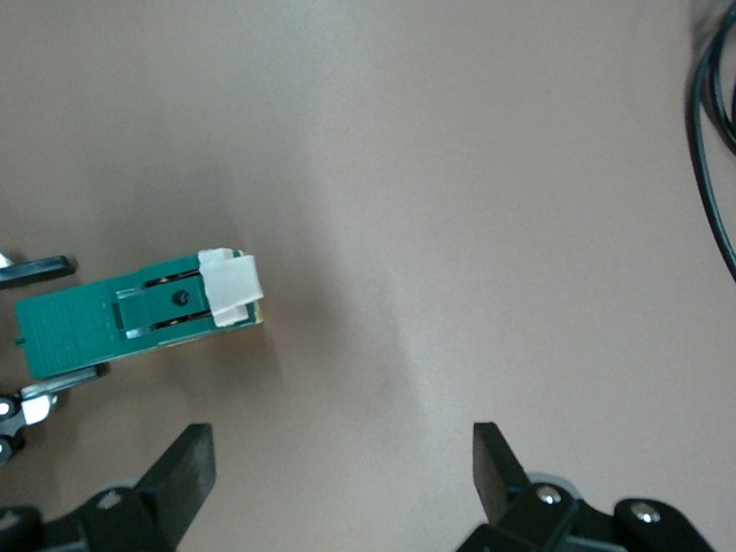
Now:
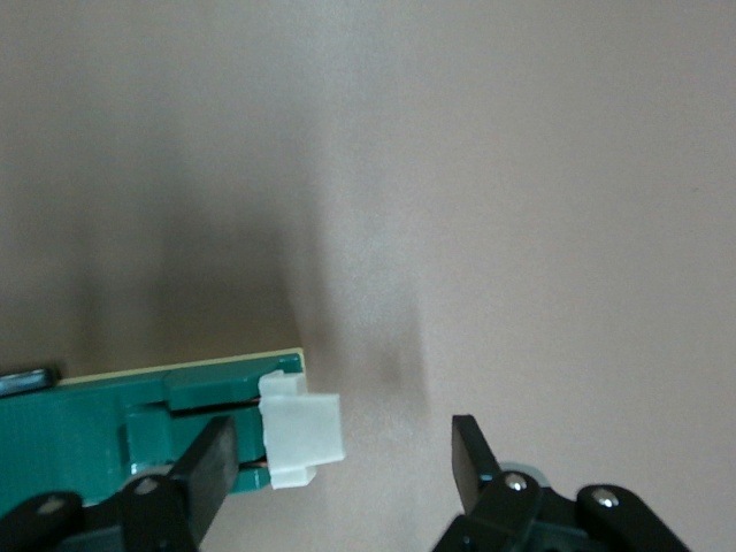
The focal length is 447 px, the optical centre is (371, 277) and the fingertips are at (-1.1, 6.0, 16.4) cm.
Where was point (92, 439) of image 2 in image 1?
[97, 317]
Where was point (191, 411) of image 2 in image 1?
[157, 283]
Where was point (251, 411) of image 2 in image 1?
[196, 277]
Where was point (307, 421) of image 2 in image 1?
[232, 275]
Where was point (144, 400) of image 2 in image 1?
[128, 287]
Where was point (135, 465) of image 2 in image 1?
[128, 332]
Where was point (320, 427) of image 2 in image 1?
[241, 277]
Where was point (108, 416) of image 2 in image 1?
[106, 300]
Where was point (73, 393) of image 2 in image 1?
[82, 287]
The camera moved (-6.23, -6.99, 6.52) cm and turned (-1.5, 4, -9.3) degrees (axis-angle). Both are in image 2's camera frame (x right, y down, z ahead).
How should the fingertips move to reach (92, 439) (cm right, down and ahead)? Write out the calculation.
In image 1: (97, 317)
Lens distortion: small
Corrected for the turn = (97, 317) rotated by (1.5, -4, 9.3) degrees = (50, 257)
Disparity in y = 257 - 439 = -182 px
Pixels from centre = 257 - 277 = -20 px
Depth = (focal length * move down - pixels from centre * move ahead) / disparity = (447 * (-6.99) - (-20) * 6.52) / (-182) = (-3124.53 - (-130.4)) / (-182) = -2994.13 / (-182) = 16.5 cm
Right of the camera: about -10.5 cm
Down from the camera: about 6.0 cm
From the fingertips = (right, down, depth) - fingertips = (-10.5, 6.0, 16.5) - (-1.1, 6.0, 16.4) = (-9.4, 0.0, 0.1) cm
Is that point where the fingertips would close? no
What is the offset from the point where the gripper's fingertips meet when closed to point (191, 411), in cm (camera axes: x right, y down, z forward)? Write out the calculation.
In image 1: (157, 283)
Lens distortion: small
Corrected for the turn = (157, 283) rotated by (1.5, -4, 9.3) degrees = (120, 233)
Disparity in y = 233 - 411 = -178 px
Pixels from centre = 233 - 277 = -44 px
Depth = (focal length * move down - pixels from centre * move ahead) / disparity = (447 * (-6.99) - (-44) * 6.52) / (-178) = (-3124.53 - (-286.88)) / (-178) = -2837.65 / (-178) = 15.9 cm
Right of the camera = (x - centre x) * depth / focal length = (191 - 371) * 15.9 / 447 = -6.4 cm
Down from the camera = (y - centre y) * depth / focal length = (411 - 277) * 15.9 / 447 = 4.8 cm
From the fingertips = (right, down, depth) - fingertips = (-6.4, 4.8, 15.9) - (-1.1, 6.0, 16.4) = (-5.3, -1.2, -0.5) cm
Is that point where the fingertips would close? no
